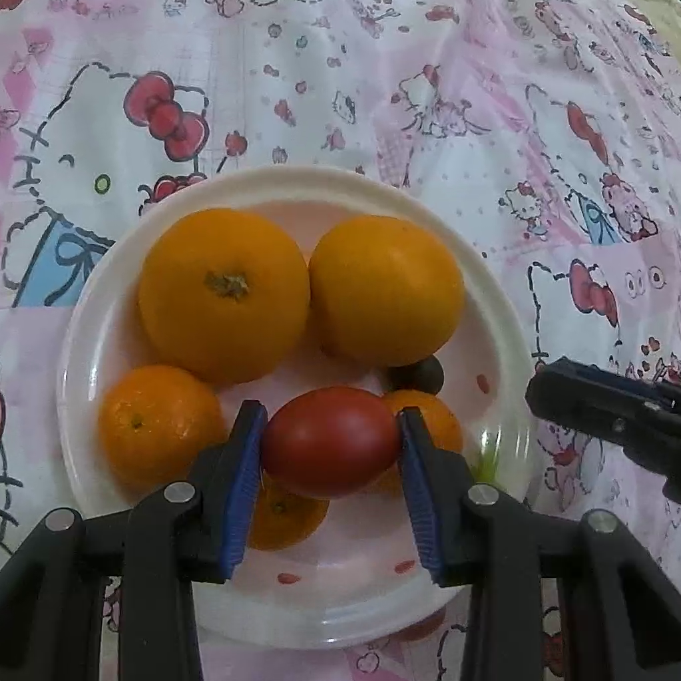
<question>The red tomato near (328, 443) — how wide is it in reality?
[1] 0.067 metres
[2] 0.038 metres</question>
<answer>[2] 0.038 metres</answer>
<question>Report the depth value at the red tomato near (328, 443).
[1] 0.242 metres
[2] 0.101 metres
[3] 0.156 metres</question>
<answer>[2] 0.101 metres</answer>
<question>What is the distance between the camera and the pink Hello Kitty cloth near (58, 58)?
[1] 0.036 metres
[2] 0.075 metres
[3] 0.155 metres
[4] 0.319 metres</question>
<answer>[3] 0.155 metres</answer>
